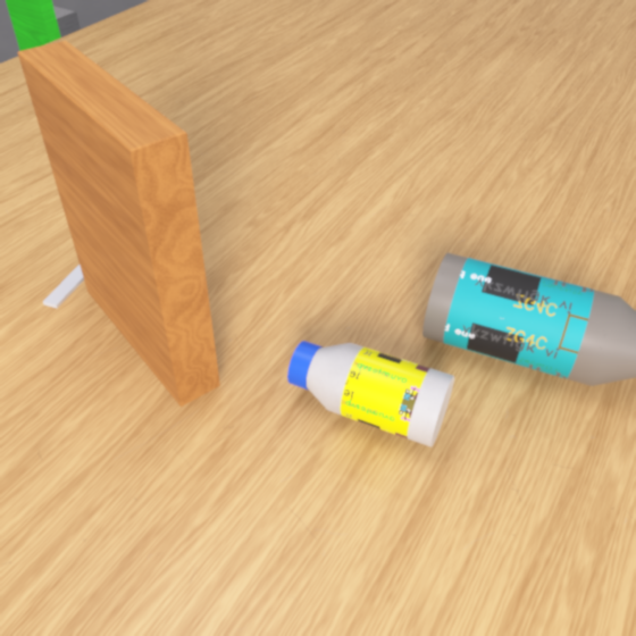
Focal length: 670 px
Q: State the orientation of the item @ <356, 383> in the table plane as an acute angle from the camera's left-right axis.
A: 24 degrees
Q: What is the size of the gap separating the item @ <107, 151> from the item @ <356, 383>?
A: 4.8 cm
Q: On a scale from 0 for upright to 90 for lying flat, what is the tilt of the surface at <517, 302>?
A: 58 degrees
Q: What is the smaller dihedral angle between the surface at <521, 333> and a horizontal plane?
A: 66 degrees
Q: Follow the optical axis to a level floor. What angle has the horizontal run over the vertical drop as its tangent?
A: 47 degrees
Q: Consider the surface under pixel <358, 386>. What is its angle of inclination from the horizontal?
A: 46 degrees
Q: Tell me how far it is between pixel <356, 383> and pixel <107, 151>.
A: 19.2 cm
